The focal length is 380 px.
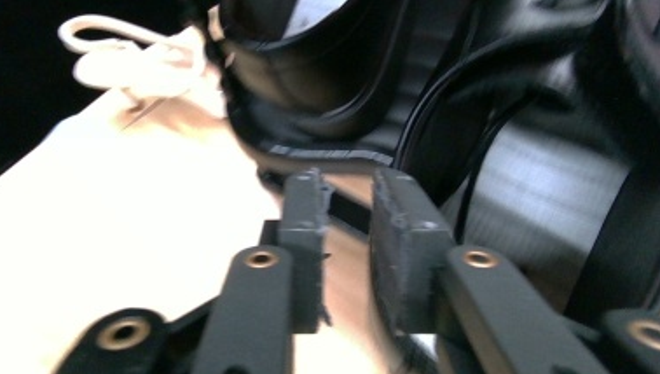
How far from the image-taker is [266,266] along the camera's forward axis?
0.231 feet

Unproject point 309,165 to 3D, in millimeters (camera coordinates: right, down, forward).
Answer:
(-13, -14, 235)

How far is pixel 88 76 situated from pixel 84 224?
0.146 m

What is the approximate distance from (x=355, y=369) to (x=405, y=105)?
18.3 cm

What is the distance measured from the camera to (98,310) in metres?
0.310

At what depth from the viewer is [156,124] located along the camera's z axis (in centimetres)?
41.1

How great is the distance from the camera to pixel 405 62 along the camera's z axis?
228 millimetres

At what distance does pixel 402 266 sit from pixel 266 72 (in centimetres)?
11.9

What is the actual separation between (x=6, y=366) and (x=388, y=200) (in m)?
0.367

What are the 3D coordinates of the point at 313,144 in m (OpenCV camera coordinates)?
(-0.010, -0.026, 0.233)

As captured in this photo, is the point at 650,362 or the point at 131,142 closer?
the point at 650,362

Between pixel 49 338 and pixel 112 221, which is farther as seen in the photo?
pixel 112 221

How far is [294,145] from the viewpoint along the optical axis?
9.29 inches

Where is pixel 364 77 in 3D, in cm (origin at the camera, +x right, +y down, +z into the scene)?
(1.7, -5.6, 19.5)

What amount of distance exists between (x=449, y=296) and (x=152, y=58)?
387 millimetres

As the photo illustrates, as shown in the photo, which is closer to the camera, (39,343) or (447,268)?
(447,268)

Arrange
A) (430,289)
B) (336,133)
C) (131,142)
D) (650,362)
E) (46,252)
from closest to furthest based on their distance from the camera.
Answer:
(650,362)
(430,289)
(336,133)
(46,252)
(131,142)

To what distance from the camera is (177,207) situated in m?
0.353

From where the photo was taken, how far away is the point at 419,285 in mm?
78

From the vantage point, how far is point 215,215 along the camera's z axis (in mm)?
343

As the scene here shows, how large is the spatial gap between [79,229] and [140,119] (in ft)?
0.447

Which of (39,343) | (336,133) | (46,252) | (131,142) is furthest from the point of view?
(131,142)

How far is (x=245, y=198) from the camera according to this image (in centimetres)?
34.9
